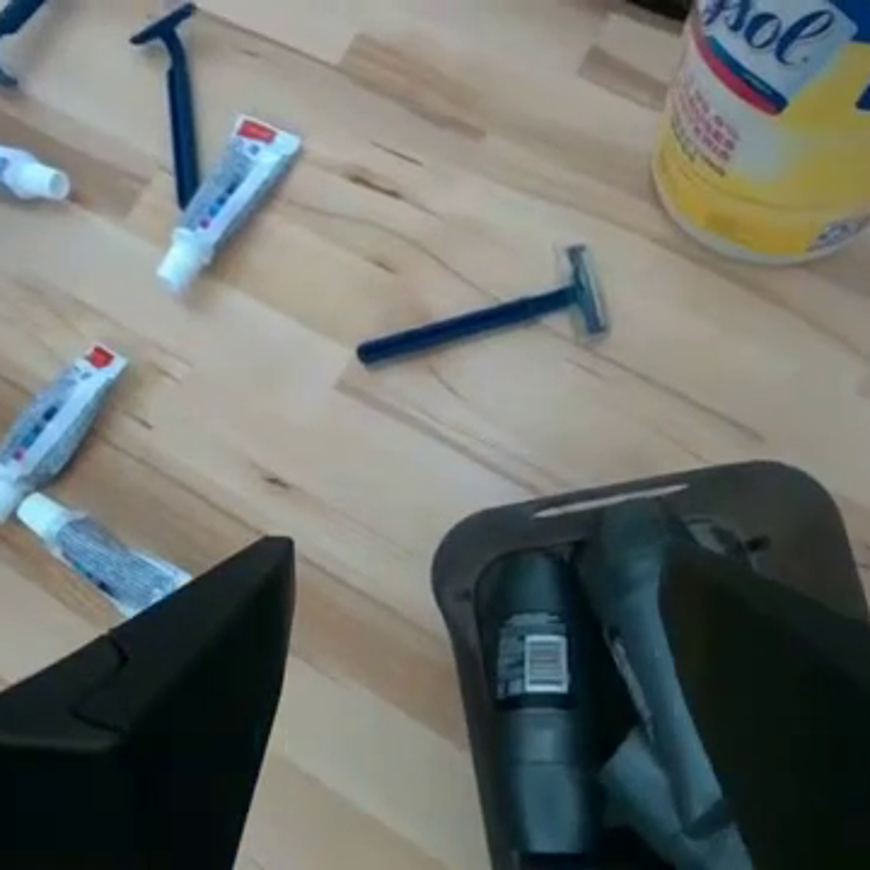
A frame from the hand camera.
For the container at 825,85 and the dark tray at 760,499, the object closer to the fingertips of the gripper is the dark tray.
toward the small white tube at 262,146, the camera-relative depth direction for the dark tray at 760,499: farther
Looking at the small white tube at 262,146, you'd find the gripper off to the right in this shot.
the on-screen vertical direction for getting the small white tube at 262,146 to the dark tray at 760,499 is down
